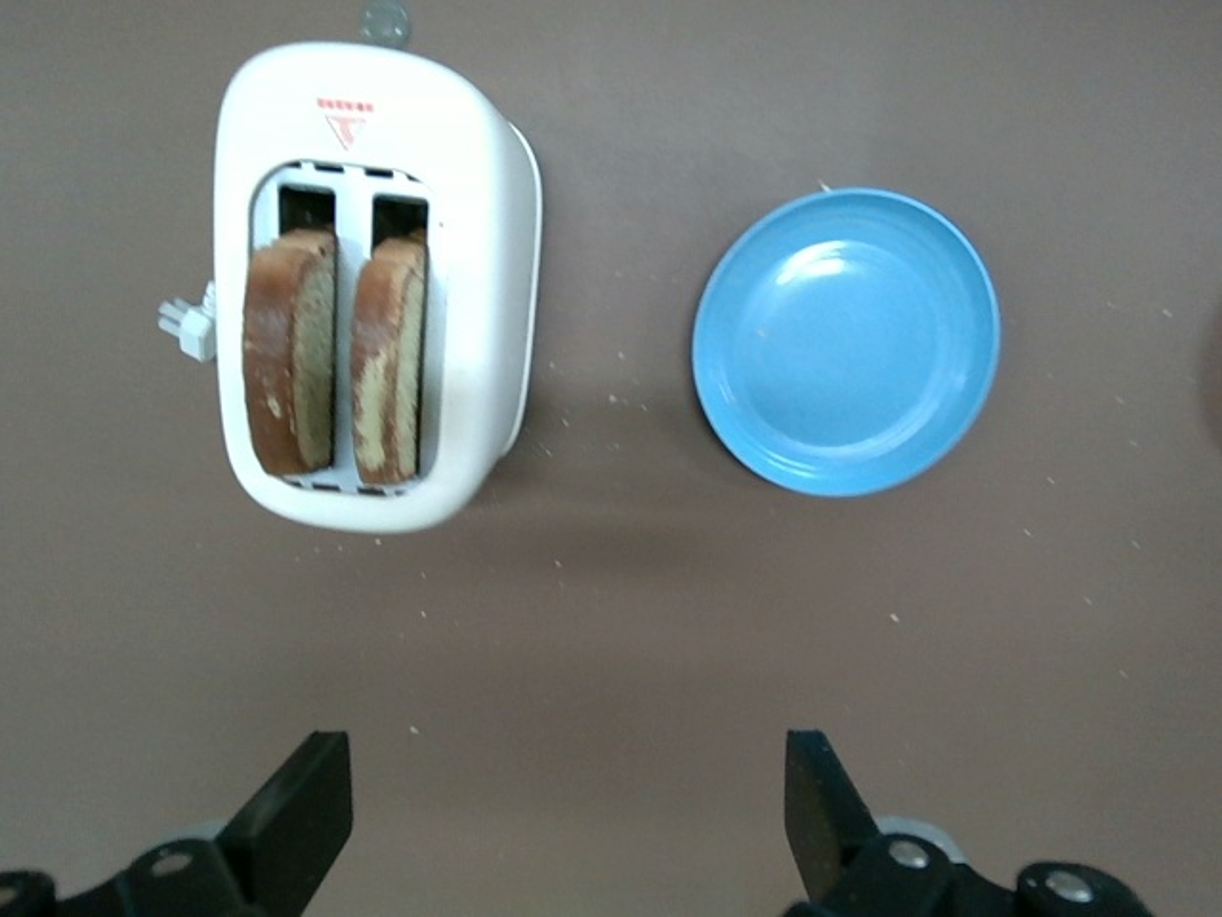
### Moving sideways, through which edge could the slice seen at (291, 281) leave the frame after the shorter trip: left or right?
left

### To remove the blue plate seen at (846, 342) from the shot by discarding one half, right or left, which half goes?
right

